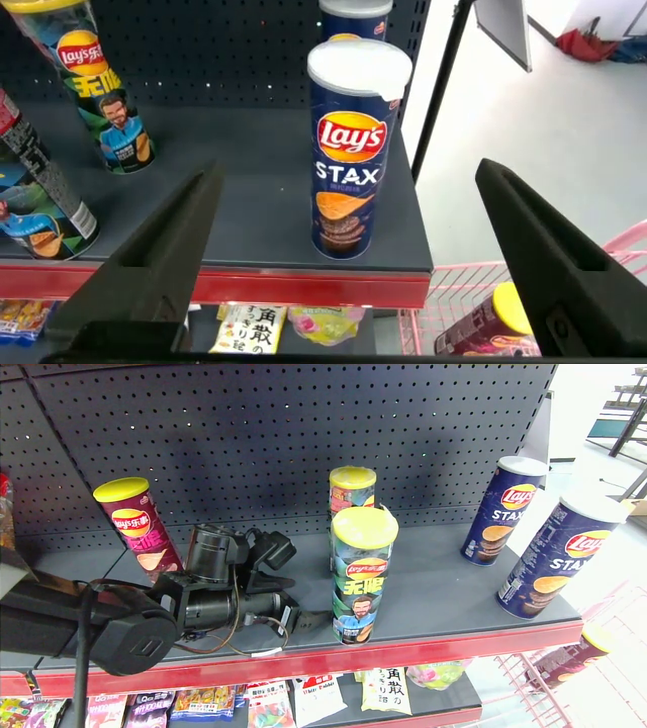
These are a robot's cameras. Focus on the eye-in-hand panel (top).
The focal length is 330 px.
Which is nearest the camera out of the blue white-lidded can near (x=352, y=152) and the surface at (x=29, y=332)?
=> The blue white-lidded can near (x=352, y=152)
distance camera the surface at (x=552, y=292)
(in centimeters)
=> 8.3 centimeters
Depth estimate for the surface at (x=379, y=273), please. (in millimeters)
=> 340 millimeters
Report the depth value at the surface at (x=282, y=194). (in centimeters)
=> 41.2 centimeters
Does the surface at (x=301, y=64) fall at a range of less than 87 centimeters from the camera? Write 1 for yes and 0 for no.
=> 1
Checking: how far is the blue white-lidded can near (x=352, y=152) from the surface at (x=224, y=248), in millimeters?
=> 194 millimeters
